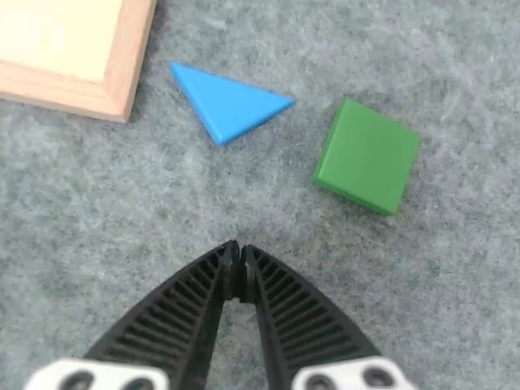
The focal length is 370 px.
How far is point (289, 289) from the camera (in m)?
0.103
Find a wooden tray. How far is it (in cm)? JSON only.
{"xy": [130, 69], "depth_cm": 12.9}
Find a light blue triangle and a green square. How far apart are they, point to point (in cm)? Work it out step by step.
Light blue triangle: pixel (228, 106), depth ~ 13.6 cm
Green square: pixel (368, 153), depth ~ 14.3 cm
Gap in the image plane ~ 5.6 cm
Depth gap = 14.3 - 13.6 = 0.7 cm
Straight-line distance = sqrt(gap in the image plane**2 + depth gap**2) = sqrt(5.6**2 + 0.7**2) = 5.6 cm
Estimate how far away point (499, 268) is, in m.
0.160
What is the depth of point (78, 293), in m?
0.126
